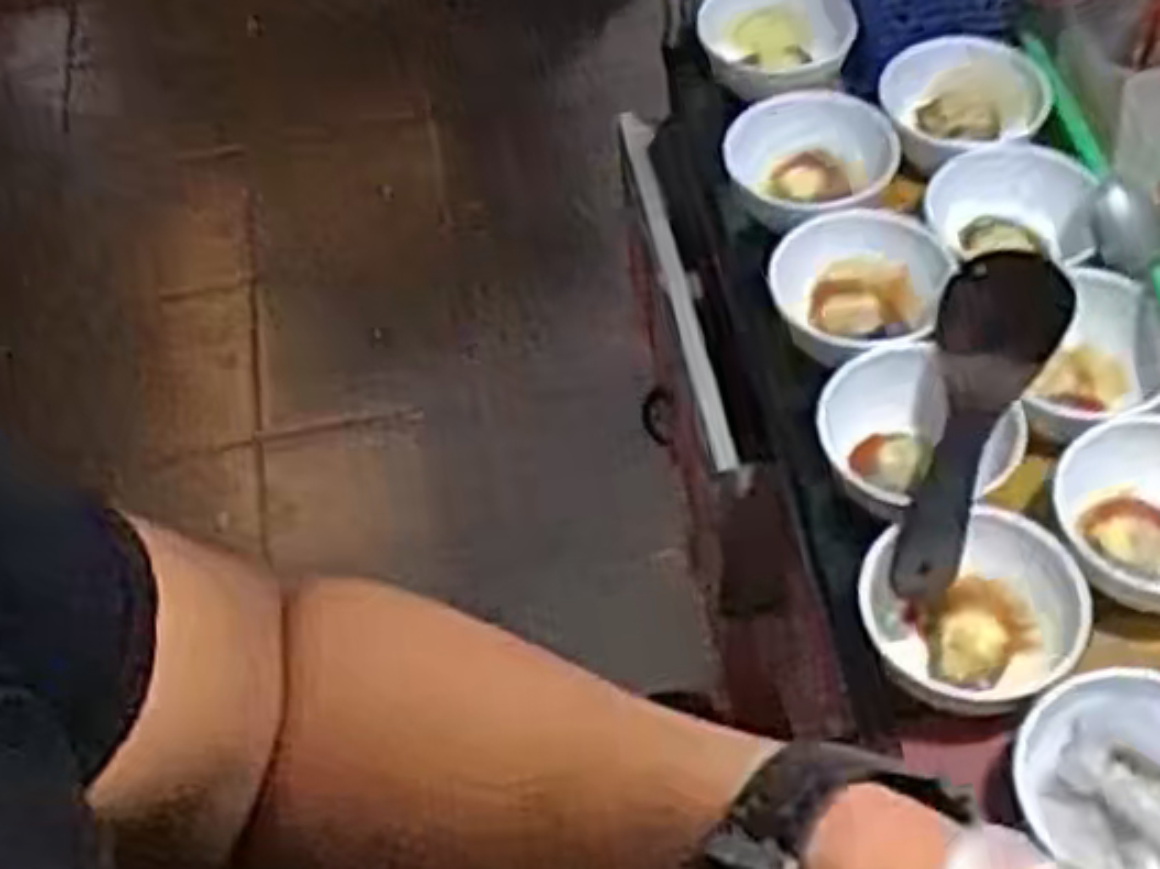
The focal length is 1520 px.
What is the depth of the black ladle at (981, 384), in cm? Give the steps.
Endpoints: (1046, 256), (894, 594)
Physical size ≈ 17.0 cm
Size in the image = √((1046 − 894)² + (594 − 256)²) = 371 px
Depth = focal length × physical size / size in the image = 1520 × 17.0 / 371 = 69.6 cm
